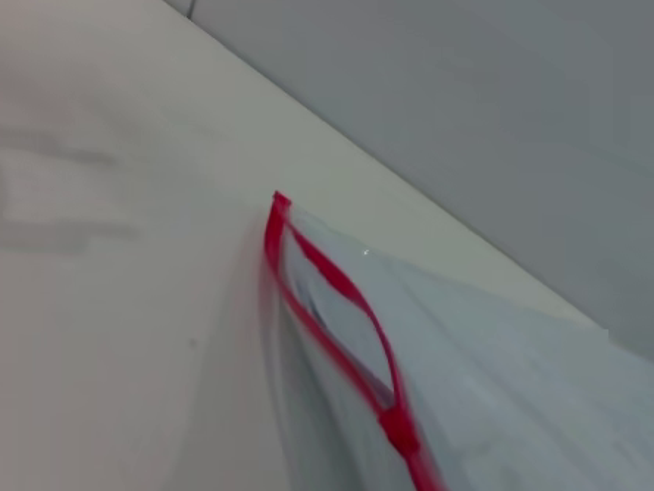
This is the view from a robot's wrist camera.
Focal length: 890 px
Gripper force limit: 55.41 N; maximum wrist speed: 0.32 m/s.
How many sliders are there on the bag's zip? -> There is one slider on the zip.
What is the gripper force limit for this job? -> The gripper force limit is 55.41 N.
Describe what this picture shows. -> A clear plastic bag with a partly open zip along its edge lies on a pale surface, with a grey area behind it.
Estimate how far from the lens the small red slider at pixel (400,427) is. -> 349 millimeters.
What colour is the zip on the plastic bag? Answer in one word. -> Red
